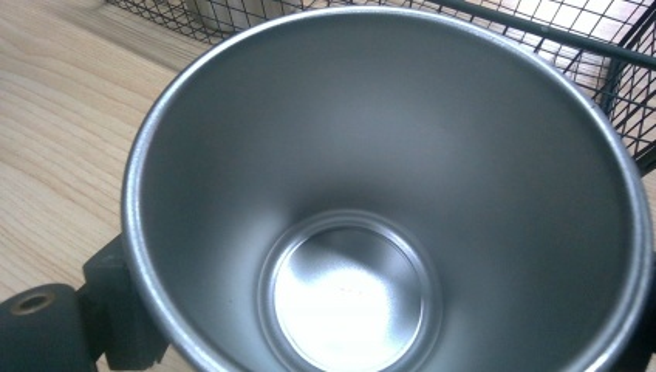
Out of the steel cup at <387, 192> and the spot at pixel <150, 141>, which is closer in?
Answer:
The spot at pixel <150, 141> is closest.
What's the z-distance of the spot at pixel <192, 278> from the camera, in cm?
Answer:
Around 7.5 centimetres.
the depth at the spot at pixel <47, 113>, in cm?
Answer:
Close to 20.7 centimetres.
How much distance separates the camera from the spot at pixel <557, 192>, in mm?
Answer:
It's roughly 80 millimetres from the lens.
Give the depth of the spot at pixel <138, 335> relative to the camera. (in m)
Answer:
I'd estimate 0.065 metres.
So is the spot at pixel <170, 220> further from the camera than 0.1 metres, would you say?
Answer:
No
